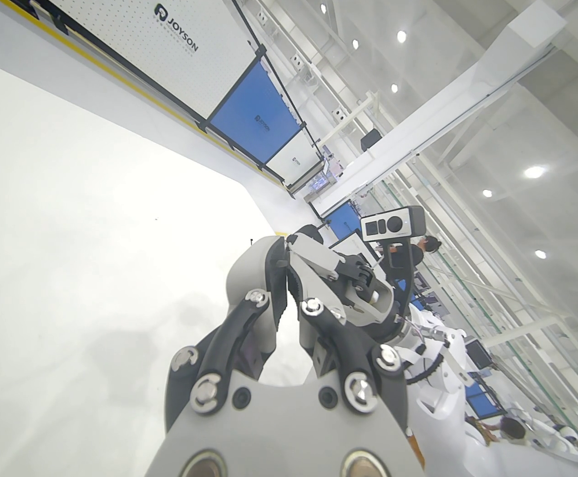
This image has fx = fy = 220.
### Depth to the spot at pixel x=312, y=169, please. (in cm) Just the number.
422.7

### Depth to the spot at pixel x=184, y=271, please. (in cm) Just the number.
30.6

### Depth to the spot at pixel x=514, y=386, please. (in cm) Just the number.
362.5

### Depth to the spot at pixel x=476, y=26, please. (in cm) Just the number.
265.4

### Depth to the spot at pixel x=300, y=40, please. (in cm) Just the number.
524.1

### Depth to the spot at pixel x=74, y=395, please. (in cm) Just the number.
14.4

